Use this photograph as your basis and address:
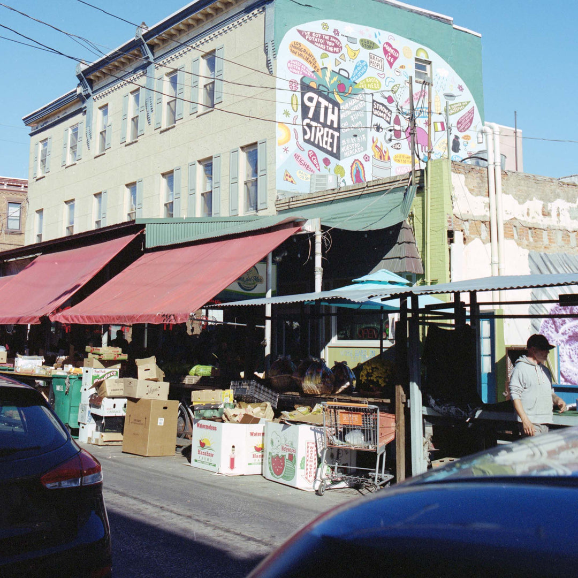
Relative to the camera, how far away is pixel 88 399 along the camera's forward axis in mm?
12633

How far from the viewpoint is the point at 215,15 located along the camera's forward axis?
68.8ft

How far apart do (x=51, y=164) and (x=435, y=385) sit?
82.1ft

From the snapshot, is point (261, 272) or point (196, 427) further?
point (261, 272)

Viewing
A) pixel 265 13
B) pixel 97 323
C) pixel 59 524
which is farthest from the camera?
pixel 265 13

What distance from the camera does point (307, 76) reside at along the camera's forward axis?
19344 mm

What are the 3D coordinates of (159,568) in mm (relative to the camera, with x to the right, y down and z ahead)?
(-1044, 2258, 5262)

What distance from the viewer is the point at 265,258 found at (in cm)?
1570

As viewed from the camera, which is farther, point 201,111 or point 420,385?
point 201,111

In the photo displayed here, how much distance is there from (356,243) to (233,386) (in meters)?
6.24

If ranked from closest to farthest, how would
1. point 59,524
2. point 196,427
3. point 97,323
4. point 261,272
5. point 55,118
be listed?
point 59,524 < point 196,427 < point 97,323 < point 261,272 < point 55,118

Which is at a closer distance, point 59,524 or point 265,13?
point 59,524

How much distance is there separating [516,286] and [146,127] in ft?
62.9

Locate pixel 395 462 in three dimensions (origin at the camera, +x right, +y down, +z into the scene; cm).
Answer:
(144, 234, 877)

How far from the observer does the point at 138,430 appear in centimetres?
1136

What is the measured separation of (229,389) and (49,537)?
786cm

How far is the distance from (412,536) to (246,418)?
8.51m

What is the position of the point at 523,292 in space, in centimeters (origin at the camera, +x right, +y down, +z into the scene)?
(544, 8, 1513)

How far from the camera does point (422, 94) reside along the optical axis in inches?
811

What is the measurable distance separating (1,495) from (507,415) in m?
5.84

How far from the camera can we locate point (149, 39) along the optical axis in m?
23.0

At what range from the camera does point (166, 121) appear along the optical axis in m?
22.8

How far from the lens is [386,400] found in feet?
29.6
